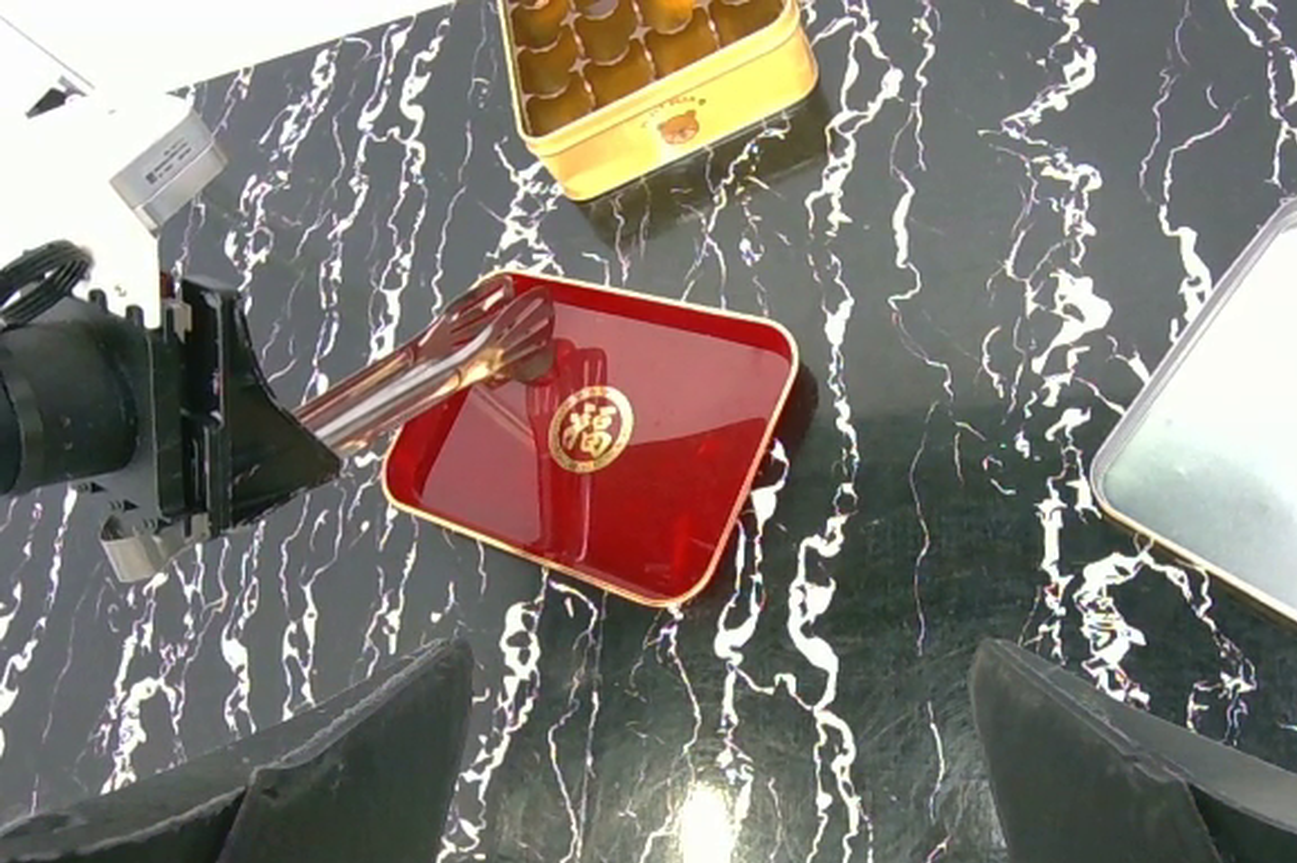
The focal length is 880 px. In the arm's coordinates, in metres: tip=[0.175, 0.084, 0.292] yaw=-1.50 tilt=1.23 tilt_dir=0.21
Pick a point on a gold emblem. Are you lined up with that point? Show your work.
Gold emblem: at (592, 428)
Going straight down, the gripper lands at: (950, 784)
Offset right in the picture ≈ -0.189 m
Offset up in the picture ≈ 0.209 m
Picture right, in the arm's axes = (cos(yaw), sin(yaw)) = (cos(-1.50), sin(-1.50)) = (0.071, -0.997)
Picture up, in the arm's axes = (-sin(yaw), cos(yaw)) = (0.997, 0.071)
Move = offset right · picture right + offset up · picture up = -0.189 · (0.071, -0.997) + 0.209 · (0.997, 0.071) = (0.195, 0.203) m
Target = tip + move = (0.175, 0.084) + (0.195, 0.203) = (0.370, 0.287) m
Length of the move = √(0.195² + 0.203²) = 0.281 m
Lined up (within 0.02 m)? 0.281 ≥ 0.02, so no
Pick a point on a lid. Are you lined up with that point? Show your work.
Lid: at (1275, 455)
Going straight down, the gripper lands at: (950, 784)
Offset right in the picture ≈ 0.155 m
Offset up in the picture ≈ 0.136 m
Picture right, in the arm's axes = (cos(yaw), sin(yaw)) = (cos(-1.50), sin(-1.50)) = (0.071, -0.997)
Picture up, in the arm's axes = (-sin(yaw), cos(yaw)) = (0.997, 0.071)
Move = offset right · picture right + offset up · picture up = 0.155 · (0.071, -0.997) + 0.136 · (0.997, 0.071) = (0.147, -0.145) m
Target = tip + move = (0.175, 0.084) + (0.147, -0.145) = (0.322, -0.061) m
Length of the move = √(0.147² + (-0.145)²) = 0.206 m
Lined up (within 0.02 m)? 0.206 ≥ 0.02, so no
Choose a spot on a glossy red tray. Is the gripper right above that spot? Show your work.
Glossy red tray: at (608, 473)
Going straight down, the gripper lands at: (950, 784)
Offset right in the picture ≈ -0.177 m
Offset up in the picture ≈ 0.179 m
Picture right, in the arm's axes = (cos(yaw), sin(yaw)) = (cos(-1.50), sin(-1.50)) = (0.071, -0.997)
Picture up, in the arm's axes = (-sin(yaw), cos(yaw)) = (0.997, 0.071)
Move = offset right · picture right + offset up · picture up = -0.177 · (0.071, -0.997) + 0.179 · (0.997, 0.071) = (0.166, 0.189) m
Target = tip + move = (0.175, 0.084) + (0.166, 0.189) = (0.341, 0.273) m
Length of the move = √(0.166² + 0.189²) = 0.252 m
Lined up (within 0.02 m)? 0.252 ≥ 0.02, so no
